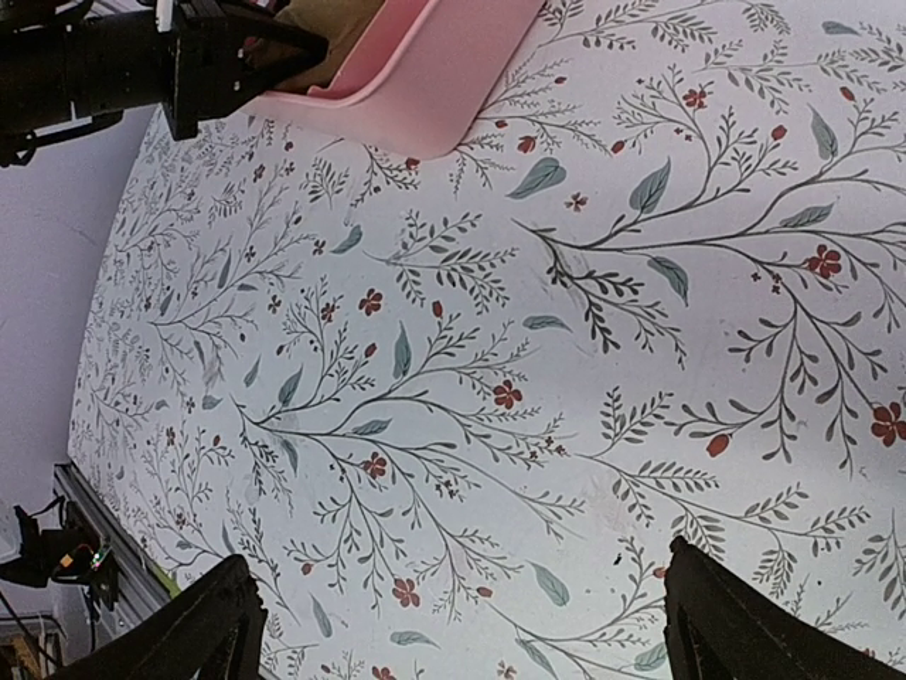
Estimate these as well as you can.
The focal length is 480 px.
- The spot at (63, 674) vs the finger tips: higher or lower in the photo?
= lower
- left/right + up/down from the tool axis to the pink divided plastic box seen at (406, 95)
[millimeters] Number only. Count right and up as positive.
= [-24, 102]
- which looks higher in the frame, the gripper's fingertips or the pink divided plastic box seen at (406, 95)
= the pink divided plastic box seen at (406, 95)
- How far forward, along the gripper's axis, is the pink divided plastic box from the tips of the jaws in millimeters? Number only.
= 187
